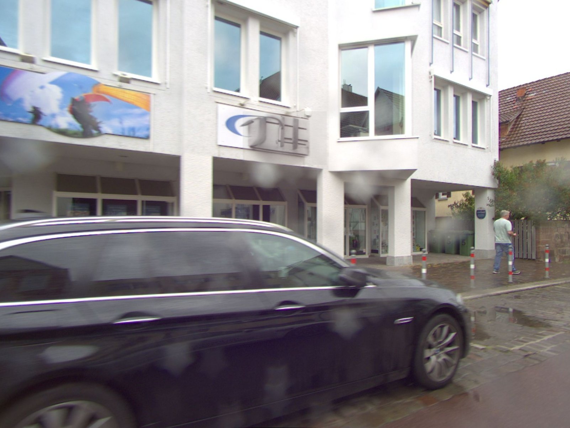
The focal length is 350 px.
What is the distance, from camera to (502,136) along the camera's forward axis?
2255cm

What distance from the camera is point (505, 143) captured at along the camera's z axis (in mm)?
21782

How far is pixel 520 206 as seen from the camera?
47.7ft

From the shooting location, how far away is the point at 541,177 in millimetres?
13737

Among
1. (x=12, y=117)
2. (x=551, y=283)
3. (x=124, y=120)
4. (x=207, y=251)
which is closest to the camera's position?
(x=207, y=251)

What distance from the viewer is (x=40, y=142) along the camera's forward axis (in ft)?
24.3

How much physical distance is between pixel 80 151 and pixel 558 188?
16134 millimetres

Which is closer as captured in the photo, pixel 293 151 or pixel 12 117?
pixel 12 117

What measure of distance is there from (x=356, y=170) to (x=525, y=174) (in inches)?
314

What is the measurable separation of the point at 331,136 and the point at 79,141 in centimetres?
642

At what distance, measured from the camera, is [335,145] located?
10190 millimetres

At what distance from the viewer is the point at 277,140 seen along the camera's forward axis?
930 cm

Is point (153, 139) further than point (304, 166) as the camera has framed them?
No

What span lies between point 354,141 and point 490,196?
8.55 meters

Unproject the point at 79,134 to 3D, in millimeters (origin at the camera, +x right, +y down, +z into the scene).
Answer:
(-4186, -1544, 7024)

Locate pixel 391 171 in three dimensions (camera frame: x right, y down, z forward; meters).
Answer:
(3.31, -1.28, 11.00)

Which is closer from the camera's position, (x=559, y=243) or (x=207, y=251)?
(x=207, y=251)

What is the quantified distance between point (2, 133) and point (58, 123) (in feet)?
3.39

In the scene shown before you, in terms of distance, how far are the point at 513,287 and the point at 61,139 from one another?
10.3m

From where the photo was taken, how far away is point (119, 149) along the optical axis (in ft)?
26.8

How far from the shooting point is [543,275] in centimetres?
985

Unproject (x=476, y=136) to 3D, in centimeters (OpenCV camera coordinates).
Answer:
(801, -310, 1493)

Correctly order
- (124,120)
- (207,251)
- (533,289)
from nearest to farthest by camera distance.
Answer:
1. (207,251)
2. (124,120)
3. (533,289)
